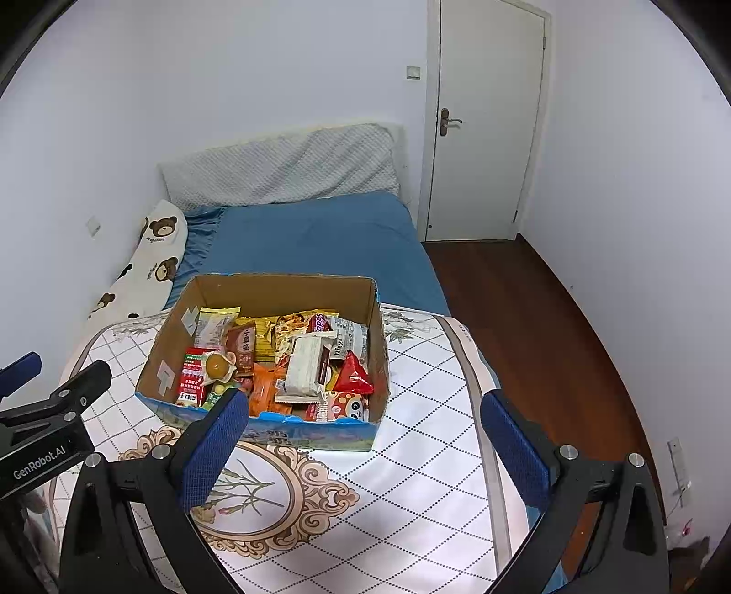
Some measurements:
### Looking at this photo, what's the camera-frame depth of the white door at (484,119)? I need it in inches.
Roughly 53.4 in

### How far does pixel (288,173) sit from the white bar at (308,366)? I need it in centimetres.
Roughly 145.3 cm

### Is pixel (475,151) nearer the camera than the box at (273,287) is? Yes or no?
No

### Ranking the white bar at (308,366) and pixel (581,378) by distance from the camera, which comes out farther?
Pixel (581,378)

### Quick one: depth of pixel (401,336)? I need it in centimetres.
Roughly 50.7 cm

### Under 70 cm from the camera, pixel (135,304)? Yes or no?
No

